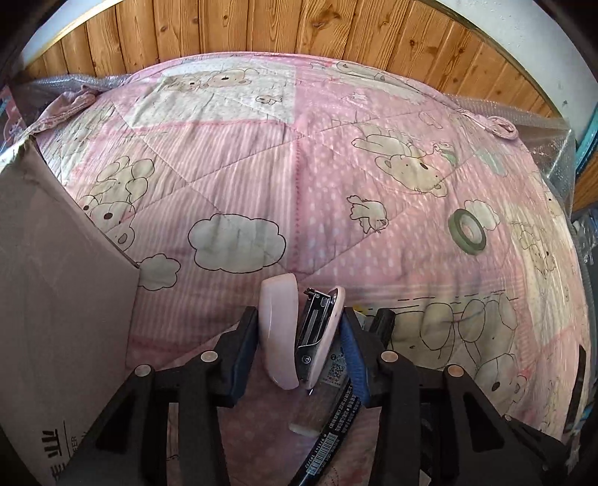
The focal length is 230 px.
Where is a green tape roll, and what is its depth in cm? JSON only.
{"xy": [466, 230], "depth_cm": 18.6}
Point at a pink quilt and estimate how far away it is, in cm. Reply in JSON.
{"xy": [229, 172], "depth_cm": 17.8}
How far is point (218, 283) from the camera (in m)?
0.137
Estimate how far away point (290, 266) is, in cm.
14.8
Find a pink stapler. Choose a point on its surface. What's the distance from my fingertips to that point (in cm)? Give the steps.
Where the fingertips would meet: at (298, 313), depth ≈ 13.1 cm
Pink stapler: at (302, 348), depth ≈ 10.7 cm
Ahead = object depth - fingertip depth = 10.7 - 13.1 = -2.4 cm
Right of the fingertips ≈ 0.2 cm
Down from the fingertips ≈ 1.3 cm
Total distance = sqrt(ahead^2 + right^2 + down^2) = sqrt((-2.4)^2 + 0.2^2 + 1.3^2) = 2.7 cm
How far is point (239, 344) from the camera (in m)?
0.086
